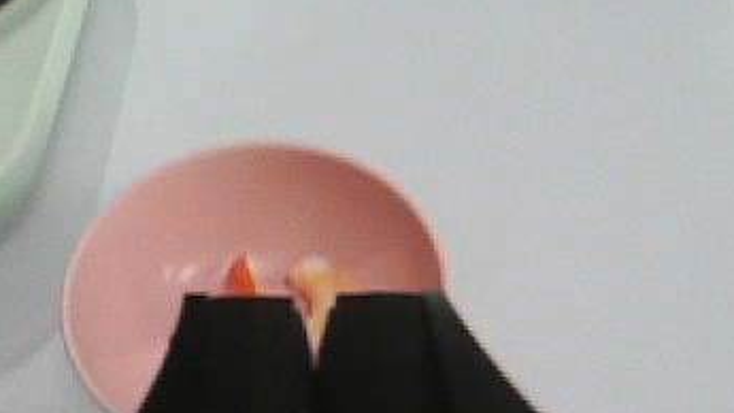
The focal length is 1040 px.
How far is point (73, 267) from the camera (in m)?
0.372
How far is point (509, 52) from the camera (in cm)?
53.4
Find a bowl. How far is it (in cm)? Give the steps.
Pixel: (175, 275)
Opposite edges: (64, 328), (393, 188)
Apparent span = sqrt((393 - 64)^2 + (328 - 188)^2) = 358 px
Physical span: about 13.1 cm
Distance from the camera = focal length * physical span / apparent span = 1040 * 13.1 / 358 = 38.1 cm
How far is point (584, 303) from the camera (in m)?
0.428
